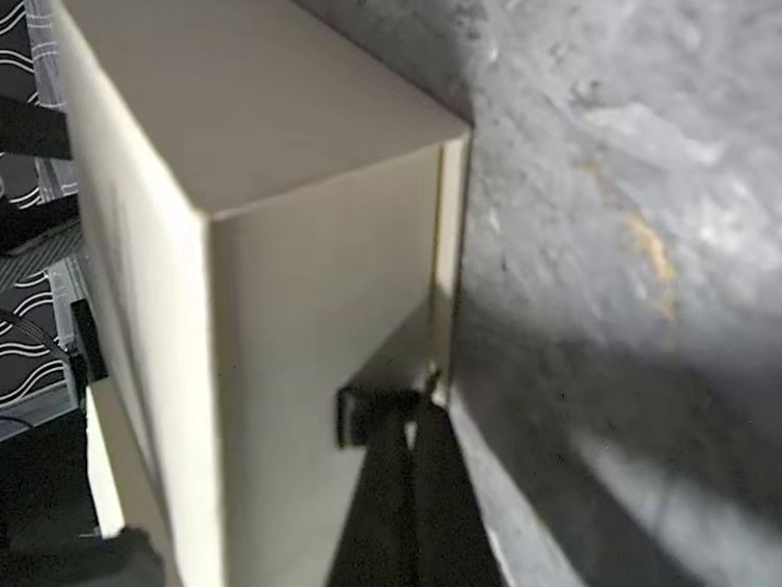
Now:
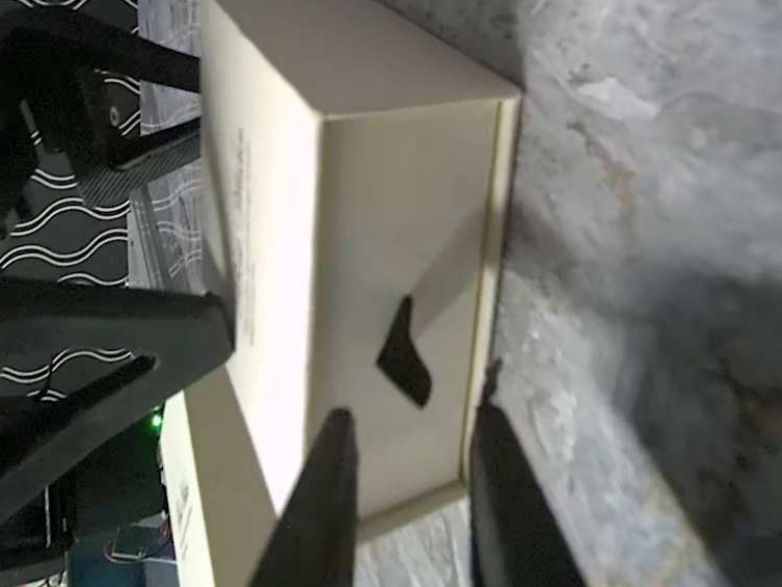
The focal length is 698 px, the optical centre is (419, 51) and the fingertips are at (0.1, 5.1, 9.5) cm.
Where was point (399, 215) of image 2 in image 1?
[325, 300]
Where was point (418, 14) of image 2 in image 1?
[343, 3]
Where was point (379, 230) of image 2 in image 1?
[300, 324]
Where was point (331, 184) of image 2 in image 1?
[228, 294]
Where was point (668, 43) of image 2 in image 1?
[735, 60]
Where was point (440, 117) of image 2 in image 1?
[362, 182]
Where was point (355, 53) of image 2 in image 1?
[252, 85]
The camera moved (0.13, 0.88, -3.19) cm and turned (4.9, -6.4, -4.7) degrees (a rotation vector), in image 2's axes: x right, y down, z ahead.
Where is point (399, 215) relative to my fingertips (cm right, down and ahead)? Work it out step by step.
In image 1: (325, 300)
Lens distortion: small
Without the rotation = (325, 300) rotated by (-4.9, 6.4, 4.7) degrees = (379, 361)
Parallax in y = 361 − 215 = 146 px
Pixels from centre = 361 − 51 = 310 px
Depth = (focal length × move down − pixels from centre × move ahead) / parallax = (698 × 0.88 − 310 × (-3.19)) / 146 = (614.24 − (-988.9)) / 146 = 1603.14 / 146 = 11.0 cm
Right of the camera ≈ -0.3 cm
Down from the camera ≈ 2.4 cm
Offset = (right, down, depth) − fingertips = (-0.3, 2.4, 11.0) − (0.1, 5.1, 9.5) = (-0.4, -2.7, 1.5) cm
Would closing now pinch that exact spot? no
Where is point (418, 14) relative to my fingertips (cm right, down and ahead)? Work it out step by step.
In image 1: (343, 3)
Lens distortion: small
Without the rotation = (343, 3) rotated by (-4.9, 6.4, 4.7) degrees = (423, 60)
Parallax in y = 60 − 14 = 46 px
Pixels from centre = 60 − 51 = 9 px
Depth = (focal length × move down − pixels from centre × move ahead) / parallax = (698 × 0.88 − 9 × (-3.19)) / 46 = (614.24 − (-28.71)) / 46 = 642.95 / 46 = 14.0 cm
Right of the camera = (x − centre x) × depth / focal length = (418 − 419) × 14.0 / 698 = 0.0 cm
Down from the camera = (y − centre y) × depth / focal length = (14 − 51) × 14.0 / 698 = -0.7 cm
Offset = (right, down, depth) − fingertips = (0.0, -0.7, 14.0) − (0.1, 5.1, 9.5) = (-0.1, -5.8, 4.5) cm
Would closing now pinch that exact spot? no
